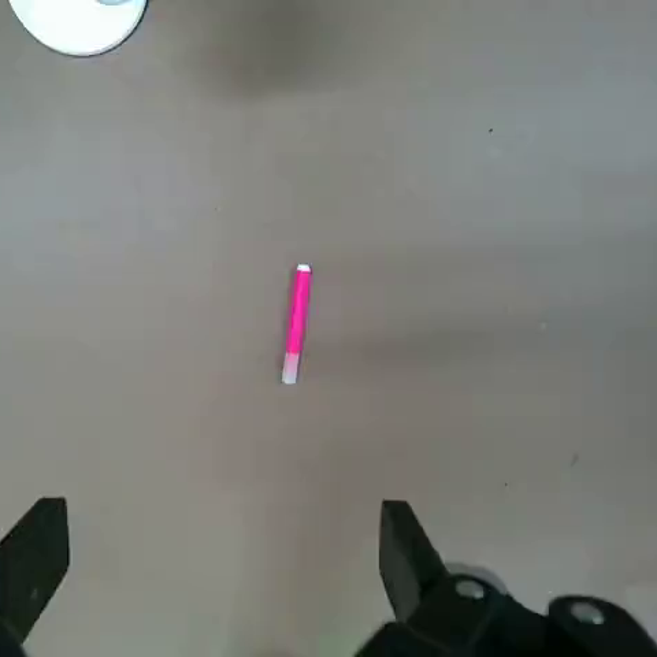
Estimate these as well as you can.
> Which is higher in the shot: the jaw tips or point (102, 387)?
point (102, 387)
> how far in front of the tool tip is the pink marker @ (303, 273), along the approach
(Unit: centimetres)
42.2 centimetres
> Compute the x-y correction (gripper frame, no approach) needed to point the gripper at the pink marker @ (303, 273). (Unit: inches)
right 2.0 inches / up 2.6 inches
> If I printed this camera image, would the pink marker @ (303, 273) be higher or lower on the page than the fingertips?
higher
